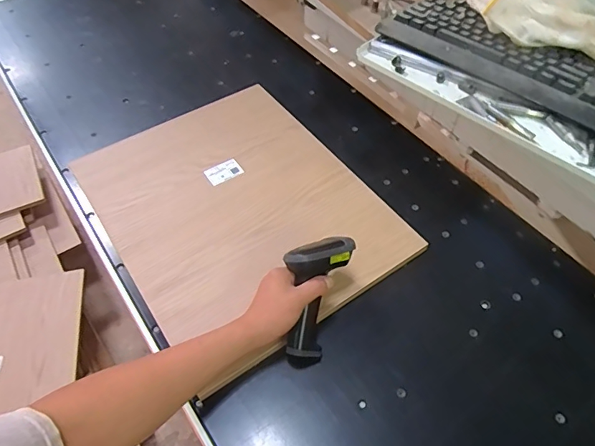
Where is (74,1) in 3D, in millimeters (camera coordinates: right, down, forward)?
(-647, -643, 1311)

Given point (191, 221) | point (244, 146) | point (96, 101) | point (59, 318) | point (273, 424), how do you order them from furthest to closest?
point (59, 318), point (96, 101), point (244, 146), point (191, 221), point (273, 424)

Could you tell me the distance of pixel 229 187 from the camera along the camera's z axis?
31.13 inches

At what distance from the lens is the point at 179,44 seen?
1085 millimetres

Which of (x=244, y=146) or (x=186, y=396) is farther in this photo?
(x=244, y=146)

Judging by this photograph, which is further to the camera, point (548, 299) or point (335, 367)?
point (548, 299)

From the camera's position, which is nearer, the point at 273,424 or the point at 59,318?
the point at 273,424

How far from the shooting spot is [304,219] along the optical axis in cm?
74.5

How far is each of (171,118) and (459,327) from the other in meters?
0.656

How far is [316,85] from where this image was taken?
1.003 metres

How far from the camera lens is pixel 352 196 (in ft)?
2.532

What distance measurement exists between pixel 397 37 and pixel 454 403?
1.732ft

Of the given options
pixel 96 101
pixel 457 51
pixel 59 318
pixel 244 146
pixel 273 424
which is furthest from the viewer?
pixel 59 318

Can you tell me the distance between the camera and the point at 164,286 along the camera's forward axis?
66.7 centimetres

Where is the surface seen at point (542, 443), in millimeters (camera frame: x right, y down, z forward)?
(303, 273, 559)

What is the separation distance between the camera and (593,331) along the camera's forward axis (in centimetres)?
64.8

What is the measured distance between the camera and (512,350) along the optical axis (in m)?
0.628

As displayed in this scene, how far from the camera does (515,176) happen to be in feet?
3.649

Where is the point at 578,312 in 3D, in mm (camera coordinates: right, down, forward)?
(414, 133, 665)

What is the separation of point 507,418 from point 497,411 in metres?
0.014

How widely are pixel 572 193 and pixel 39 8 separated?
4.908ft

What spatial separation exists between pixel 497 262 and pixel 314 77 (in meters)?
0.572

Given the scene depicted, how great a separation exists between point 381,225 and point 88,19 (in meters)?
0.995
